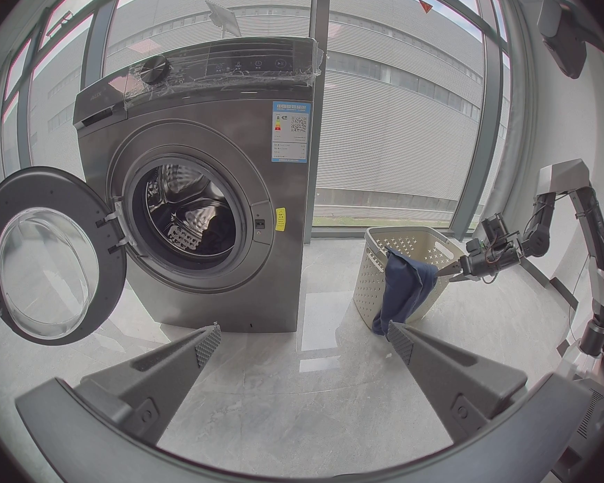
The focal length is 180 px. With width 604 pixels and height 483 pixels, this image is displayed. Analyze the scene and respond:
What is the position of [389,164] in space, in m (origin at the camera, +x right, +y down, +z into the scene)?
(0.604, -0.528, 1.114)

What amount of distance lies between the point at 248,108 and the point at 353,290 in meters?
0.838

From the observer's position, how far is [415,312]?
64.5cm

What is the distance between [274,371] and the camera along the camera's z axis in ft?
1.700

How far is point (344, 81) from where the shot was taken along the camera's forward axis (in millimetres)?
809

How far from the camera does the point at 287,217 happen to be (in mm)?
381

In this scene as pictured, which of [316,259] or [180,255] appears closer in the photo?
[180,255]

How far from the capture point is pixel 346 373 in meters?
0.519

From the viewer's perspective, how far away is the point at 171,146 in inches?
11.11

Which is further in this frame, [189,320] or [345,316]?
[345,316]

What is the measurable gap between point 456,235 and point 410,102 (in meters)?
1.259

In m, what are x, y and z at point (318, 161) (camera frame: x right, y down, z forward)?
(0.106, -0.499, 1.060)

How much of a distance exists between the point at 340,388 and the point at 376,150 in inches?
50.03

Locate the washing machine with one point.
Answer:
(196, 199)

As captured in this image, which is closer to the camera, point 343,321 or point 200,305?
point 200,305

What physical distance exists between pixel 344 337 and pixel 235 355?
16.10 inches

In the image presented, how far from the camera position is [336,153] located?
3.422ft

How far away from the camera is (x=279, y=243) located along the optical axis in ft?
1.362
